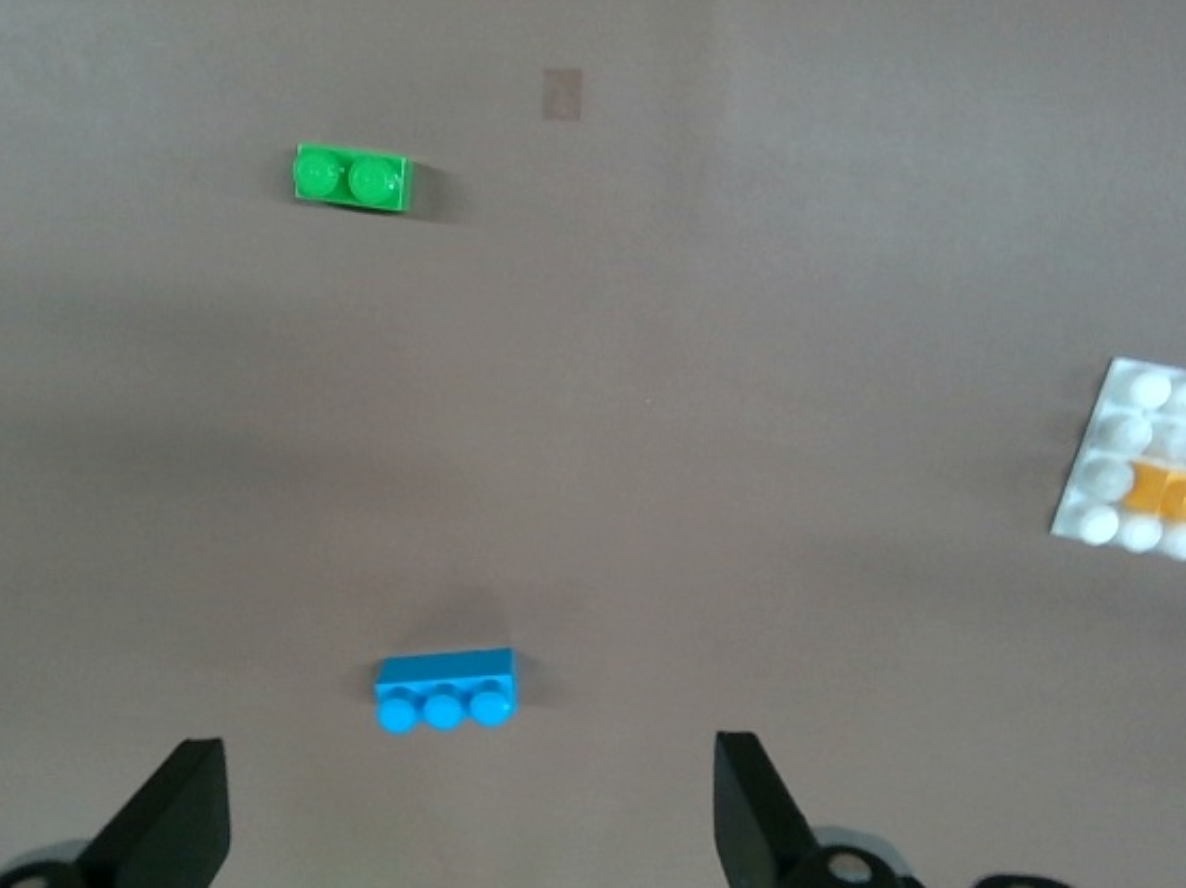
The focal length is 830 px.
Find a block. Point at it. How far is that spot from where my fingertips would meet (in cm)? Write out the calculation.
Where the fingertips would meet: pixel (475, 749), depth ≈ 16.4 cm
Block: pixel (447, 689), depth ≈ 56.1 cm
Ahead = object depth − fingertip depth = 56.1 − 16.4 = 39.7 cm
Right of the fingertips ≈ -4.4 cm
Down from the fingertips ≈ 10.9 cm
Total distance = √(ahead² + right² + down²) = √(39.7² + (-4.4)² + 10.9²) = 41.4 cm
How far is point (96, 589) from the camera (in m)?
0.589
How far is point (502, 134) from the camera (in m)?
0.507
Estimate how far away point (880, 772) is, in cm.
62.9
